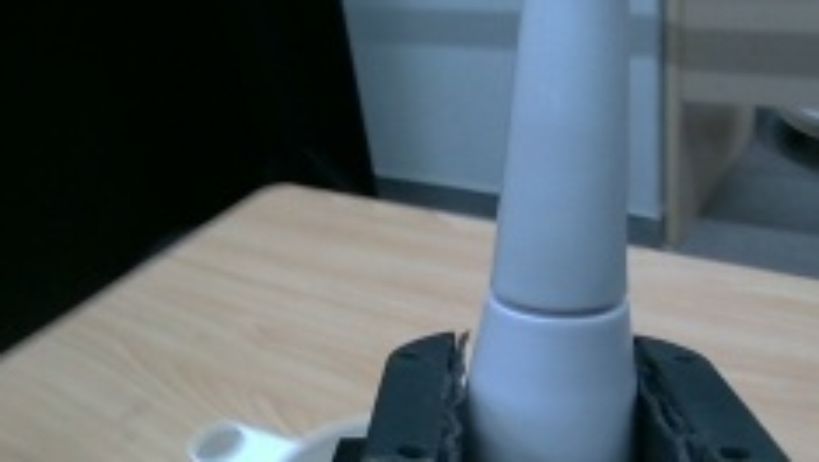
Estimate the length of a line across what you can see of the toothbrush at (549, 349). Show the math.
Actual span ≈ 1.8 cm
Edges: (478, 346), (632, 354)
Span in the image = √((632 - 478)² + (354 - 346)²) = 154 px
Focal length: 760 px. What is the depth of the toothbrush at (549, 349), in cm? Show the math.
Distance from the camera = focal length · actual span / span in the image = 760 · 1.8 / 154 = 8.9 cm
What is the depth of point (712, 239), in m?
1.63
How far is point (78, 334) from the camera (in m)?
0.55
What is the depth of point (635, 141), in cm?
154.1
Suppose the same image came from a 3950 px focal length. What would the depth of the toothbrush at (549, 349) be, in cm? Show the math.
Distance from the camera = focal length · actual span / span in the image = 3950 · 1.8 / 154 = 46.2 cm
